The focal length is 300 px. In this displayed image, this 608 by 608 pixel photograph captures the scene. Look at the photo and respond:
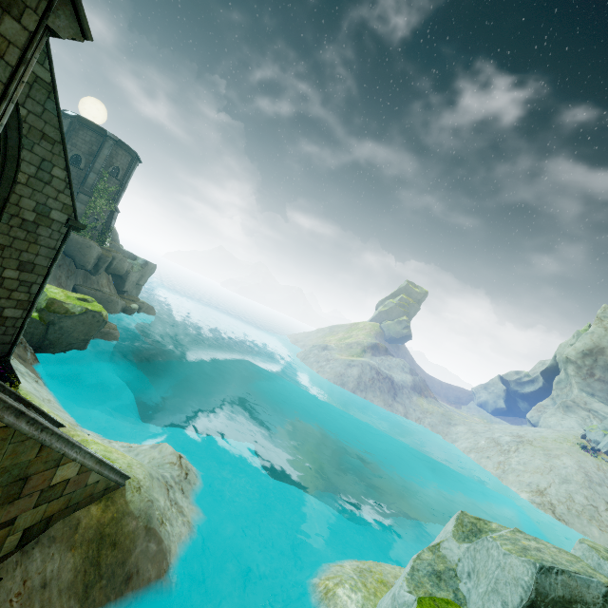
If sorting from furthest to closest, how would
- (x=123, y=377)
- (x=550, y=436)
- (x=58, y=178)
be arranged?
(x=550, y=436) → (x=123, y=377) → (x=58, y=178)

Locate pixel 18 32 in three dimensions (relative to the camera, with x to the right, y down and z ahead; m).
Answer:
(-4.23, -4.01, 4.50)

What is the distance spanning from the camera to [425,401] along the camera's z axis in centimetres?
4622

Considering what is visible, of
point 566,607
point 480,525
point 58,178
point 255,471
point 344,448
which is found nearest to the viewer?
point 566,607

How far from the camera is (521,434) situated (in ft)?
118

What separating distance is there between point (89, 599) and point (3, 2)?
10.2 m

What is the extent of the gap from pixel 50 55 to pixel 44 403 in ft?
33.3

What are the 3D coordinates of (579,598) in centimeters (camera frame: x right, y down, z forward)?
(450, 480, 496)

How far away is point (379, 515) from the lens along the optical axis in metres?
24.0

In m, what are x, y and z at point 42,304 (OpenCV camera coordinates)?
(-12.19, 0.02, 14.16)

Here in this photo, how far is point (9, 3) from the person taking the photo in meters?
4.31

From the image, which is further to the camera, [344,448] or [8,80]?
[344,448]

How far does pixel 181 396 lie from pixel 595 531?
40854mm

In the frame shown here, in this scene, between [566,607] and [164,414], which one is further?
[164,414]

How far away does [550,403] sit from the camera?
45750 mm

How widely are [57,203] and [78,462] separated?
7.71 meters

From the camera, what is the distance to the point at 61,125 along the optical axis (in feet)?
28.2

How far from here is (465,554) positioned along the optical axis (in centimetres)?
657

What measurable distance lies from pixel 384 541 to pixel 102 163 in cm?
3482

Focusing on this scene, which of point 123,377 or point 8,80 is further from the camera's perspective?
point 123,377

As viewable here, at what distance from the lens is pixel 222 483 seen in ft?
39.3

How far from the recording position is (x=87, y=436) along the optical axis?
895 centimetres

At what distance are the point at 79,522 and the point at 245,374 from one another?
4051 centimetres
